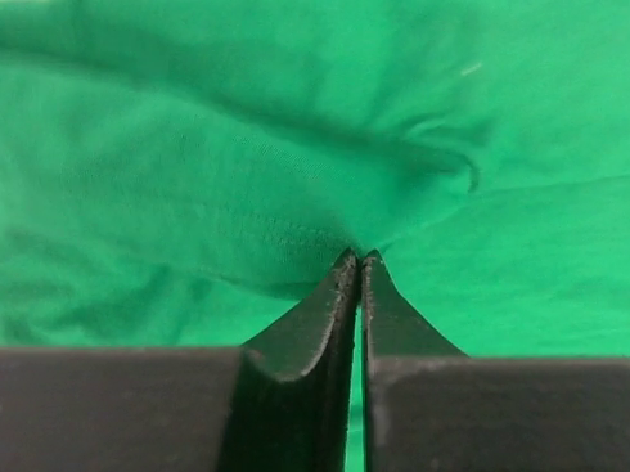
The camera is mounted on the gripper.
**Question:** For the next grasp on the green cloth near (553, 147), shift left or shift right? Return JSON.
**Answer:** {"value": "right"}

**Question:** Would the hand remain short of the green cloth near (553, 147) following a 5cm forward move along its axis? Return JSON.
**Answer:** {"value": true}

